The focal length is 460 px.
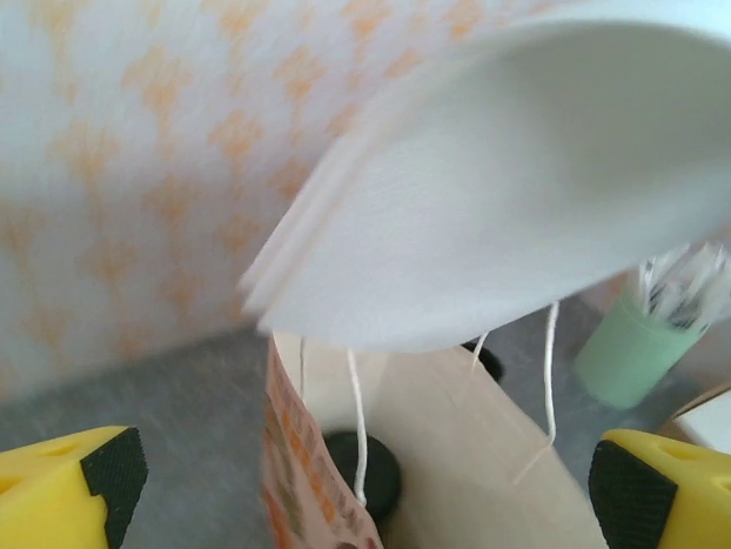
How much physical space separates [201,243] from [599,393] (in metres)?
0.58

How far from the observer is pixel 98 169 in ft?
1.41

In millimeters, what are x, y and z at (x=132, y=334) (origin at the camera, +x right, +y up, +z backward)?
(-287, -74, -561)

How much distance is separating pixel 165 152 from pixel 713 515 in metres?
0.49

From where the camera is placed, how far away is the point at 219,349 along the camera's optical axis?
622 millimetres

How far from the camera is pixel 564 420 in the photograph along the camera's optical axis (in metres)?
0.63

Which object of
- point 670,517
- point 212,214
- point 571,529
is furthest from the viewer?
point 212,214

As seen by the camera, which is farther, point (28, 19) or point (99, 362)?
point (99, 362)

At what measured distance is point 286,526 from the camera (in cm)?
38.6

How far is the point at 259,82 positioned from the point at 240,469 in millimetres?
410

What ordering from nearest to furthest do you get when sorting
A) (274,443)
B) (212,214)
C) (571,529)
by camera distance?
(571,529), (274,443), (212,214)

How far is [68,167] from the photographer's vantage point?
412 mm

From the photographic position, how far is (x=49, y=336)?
1.640ft

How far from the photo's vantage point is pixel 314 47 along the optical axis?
0.48m

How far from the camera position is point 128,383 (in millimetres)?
556

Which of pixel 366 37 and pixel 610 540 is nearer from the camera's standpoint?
pixel 610 540

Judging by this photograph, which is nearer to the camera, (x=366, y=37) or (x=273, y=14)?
(x=273, y=14)

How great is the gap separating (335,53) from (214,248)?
0.861ft

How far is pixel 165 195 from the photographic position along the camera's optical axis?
0.48m

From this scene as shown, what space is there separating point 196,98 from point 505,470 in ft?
1.37

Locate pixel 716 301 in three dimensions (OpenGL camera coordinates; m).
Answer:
(0.422, -0.033, -0.554)

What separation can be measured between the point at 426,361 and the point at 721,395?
1.840 feet

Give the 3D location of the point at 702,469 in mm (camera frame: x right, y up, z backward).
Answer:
(53, -31, -72)
